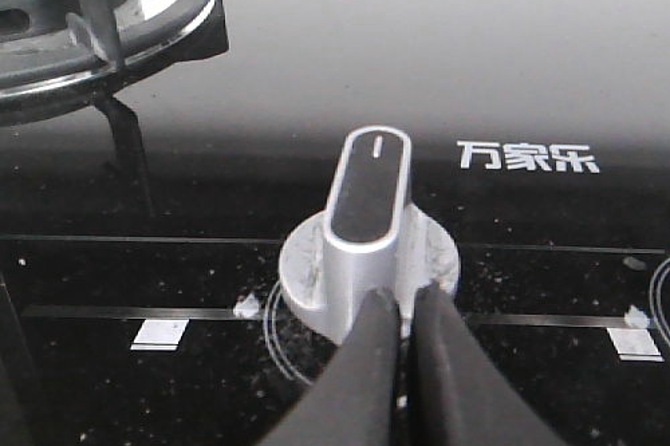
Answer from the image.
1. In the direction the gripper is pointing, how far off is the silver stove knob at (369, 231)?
0.7 inches
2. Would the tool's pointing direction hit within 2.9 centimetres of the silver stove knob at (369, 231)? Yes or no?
yes
